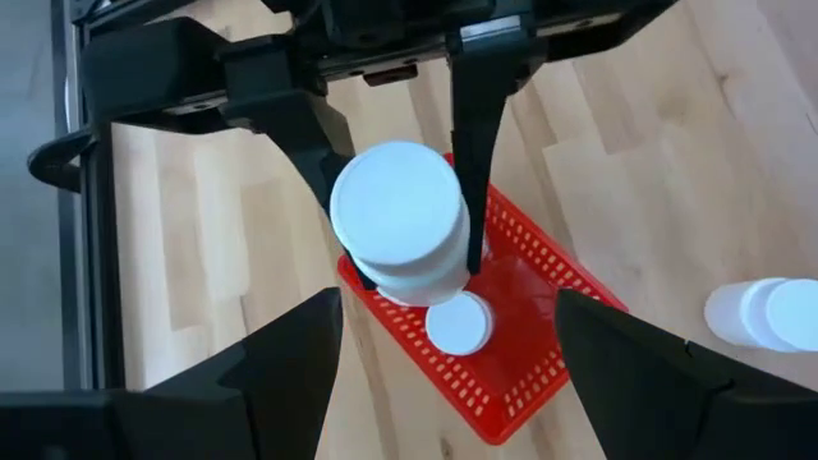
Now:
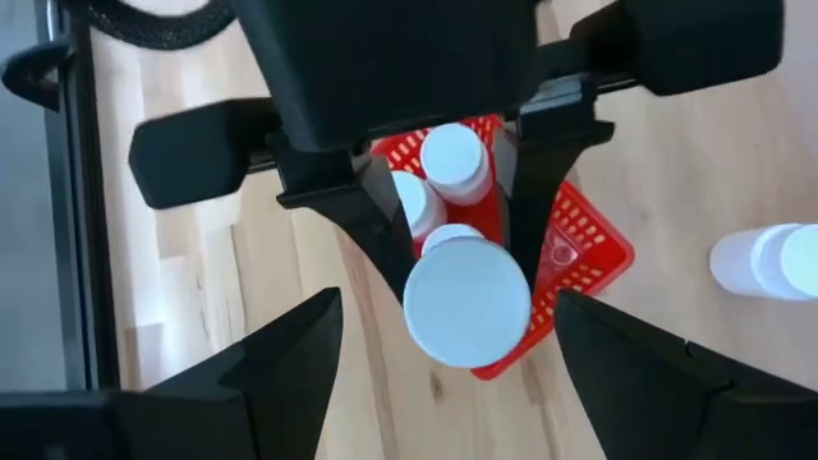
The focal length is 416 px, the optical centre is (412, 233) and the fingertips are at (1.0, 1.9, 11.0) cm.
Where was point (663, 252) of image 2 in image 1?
[659, 305]
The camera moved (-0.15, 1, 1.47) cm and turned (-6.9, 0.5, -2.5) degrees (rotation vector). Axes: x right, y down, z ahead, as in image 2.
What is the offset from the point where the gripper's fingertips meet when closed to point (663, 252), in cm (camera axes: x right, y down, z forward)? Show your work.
Match in image 1: (659, 305)
Lens distortion: small
Without the rotation = (659, 305) rotated by (6.9, -0.5, 2.5) degrees = (648, 264)
Disparity in x = 648 - 663 = -15 px
Pixels from centre = 648 - 412 = 236 px
Depth = (focal length × move right - pixels from centre × move ahead) / disparity = (416 × (-0.15) - 236 × 1.47) / (-15) = (-62.4 - 346.92) / (-15) = -409.32 / (-15) = 27.3 cm
Right of the camera ≈ 16.7 cm
Down from the camera ≈ 1.2 cm
From the fingertips = (right, down, depth) - fingertips = (16.7, 1.2, 27.3) - (1.0, 1.9, 11.0) = (15.7, -0.7, 16.3) cm
Between the fingers? no
